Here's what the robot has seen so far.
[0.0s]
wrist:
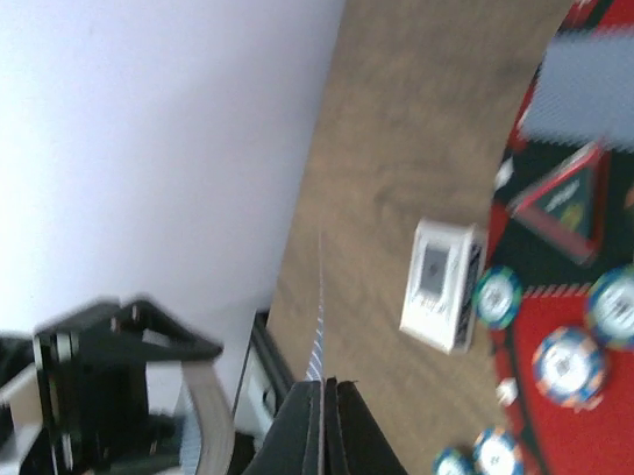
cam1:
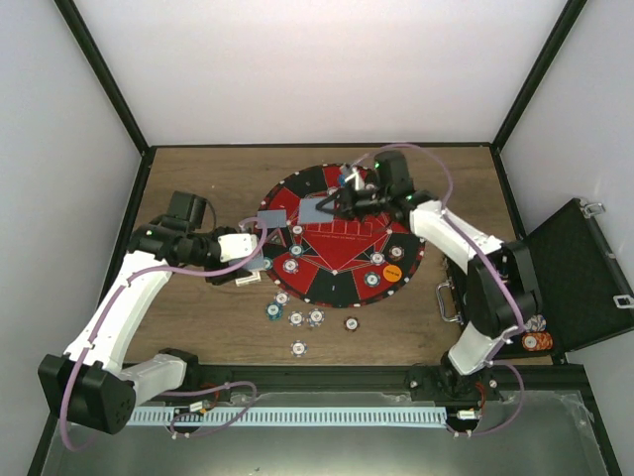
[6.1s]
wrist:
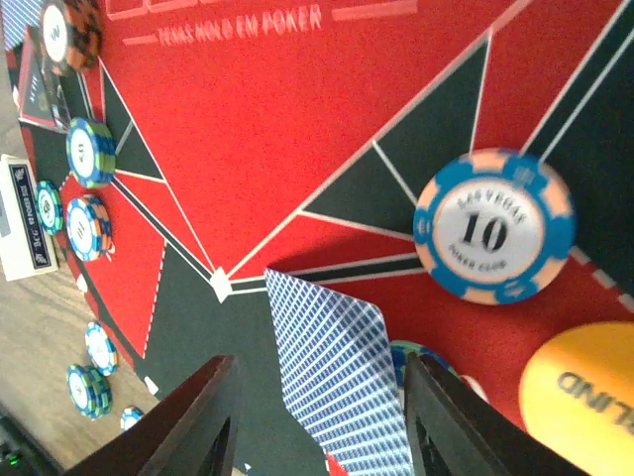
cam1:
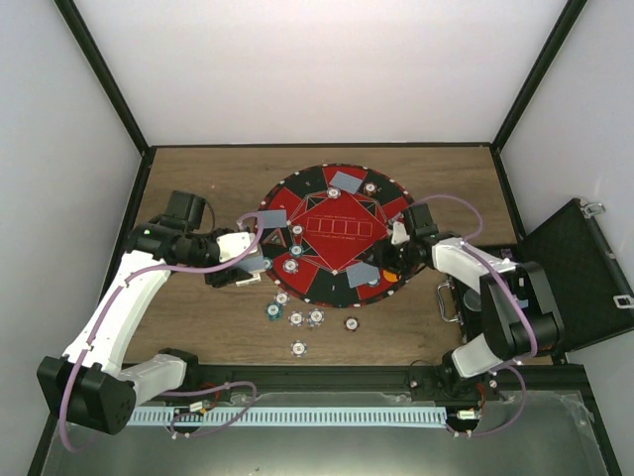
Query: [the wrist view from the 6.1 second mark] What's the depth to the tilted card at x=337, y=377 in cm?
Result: The tilted card at x=337, y=377 lies at roughly 13.4 centimetres from the camera.
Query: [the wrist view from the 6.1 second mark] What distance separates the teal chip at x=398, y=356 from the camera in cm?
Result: The range from the camera to the teal chip at x=398, y=356 is 12.4 centimetres.
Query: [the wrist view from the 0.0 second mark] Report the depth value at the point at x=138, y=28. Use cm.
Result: The range from the camera to the point at x=138, y=28 is 57.7 centimetres.
